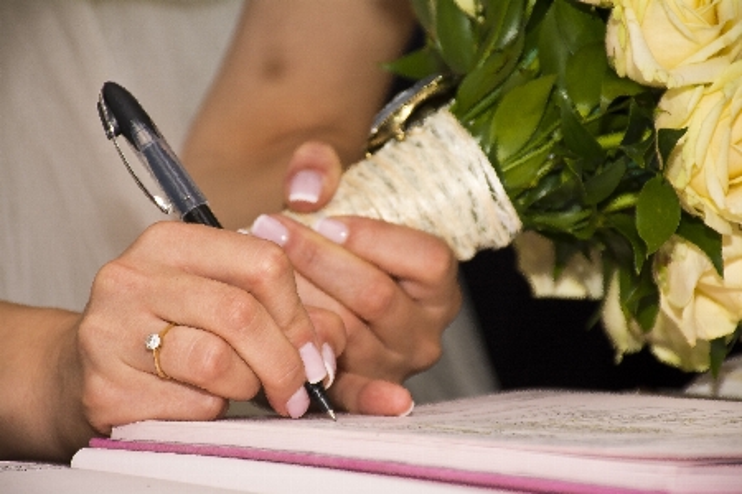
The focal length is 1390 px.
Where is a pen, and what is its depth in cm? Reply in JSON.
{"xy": [164, 172], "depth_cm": 48.4}
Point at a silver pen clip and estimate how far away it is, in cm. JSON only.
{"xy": [112, 135], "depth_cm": 49.1}
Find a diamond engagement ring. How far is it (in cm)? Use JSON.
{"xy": [157, 346], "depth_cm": 44.1}
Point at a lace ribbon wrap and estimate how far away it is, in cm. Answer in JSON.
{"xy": [429, 188], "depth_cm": 50.4}
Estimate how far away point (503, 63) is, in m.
0.489
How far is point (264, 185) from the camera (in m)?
0.665
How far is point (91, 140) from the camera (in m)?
0.699
